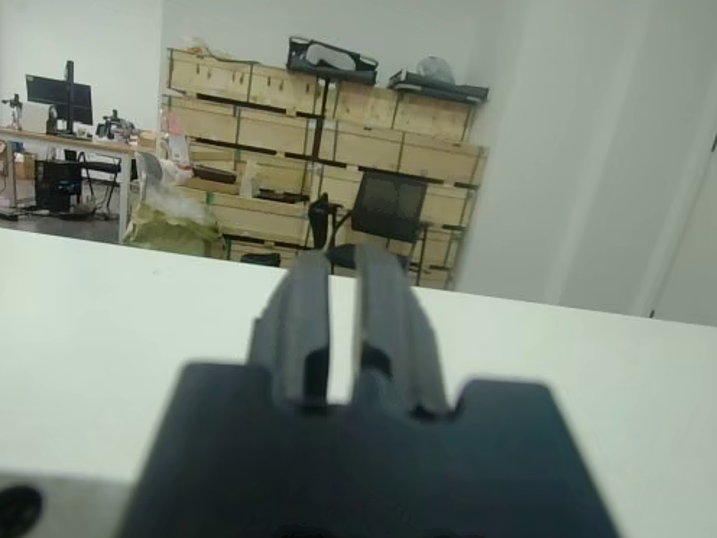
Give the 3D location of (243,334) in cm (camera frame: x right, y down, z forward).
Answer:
(-11.4, 6.5, 41.6)

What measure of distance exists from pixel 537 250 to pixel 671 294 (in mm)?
723

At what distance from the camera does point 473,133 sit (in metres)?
2.955

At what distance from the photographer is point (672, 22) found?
235.9 cm

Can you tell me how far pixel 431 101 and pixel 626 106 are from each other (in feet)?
3.612

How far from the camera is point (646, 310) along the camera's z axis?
258.0 cm

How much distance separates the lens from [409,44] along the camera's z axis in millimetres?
3027

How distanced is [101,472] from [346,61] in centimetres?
281.2

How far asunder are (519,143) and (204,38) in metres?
2.163

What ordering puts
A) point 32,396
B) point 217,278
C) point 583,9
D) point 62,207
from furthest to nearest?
point 62,207 > point 583,9 > point 217,278 > point 32,396

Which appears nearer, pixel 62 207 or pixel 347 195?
pixel 347 195

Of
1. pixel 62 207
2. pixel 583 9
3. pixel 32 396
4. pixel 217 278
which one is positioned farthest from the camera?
pixel 62 207

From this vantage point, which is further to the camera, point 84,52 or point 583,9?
point 84,52

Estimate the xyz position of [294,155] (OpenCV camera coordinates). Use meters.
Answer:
(-0.418, -0.733, 2.786)

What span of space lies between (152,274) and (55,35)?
13.818 feet

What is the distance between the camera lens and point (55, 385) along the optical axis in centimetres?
28.3

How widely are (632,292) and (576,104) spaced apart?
1.147 meters

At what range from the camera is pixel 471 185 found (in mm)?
2826

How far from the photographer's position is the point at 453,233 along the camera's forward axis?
290.0 cm

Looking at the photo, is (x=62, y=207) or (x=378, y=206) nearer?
(x=378, y=206)

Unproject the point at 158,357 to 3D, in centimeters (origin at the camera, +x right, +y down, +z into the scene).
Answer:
(-16.6, 7.4, 34.3)

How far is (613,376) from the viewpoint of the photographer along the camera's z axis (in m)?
0.475

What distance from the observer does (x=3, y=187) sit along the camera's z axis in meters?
3.530
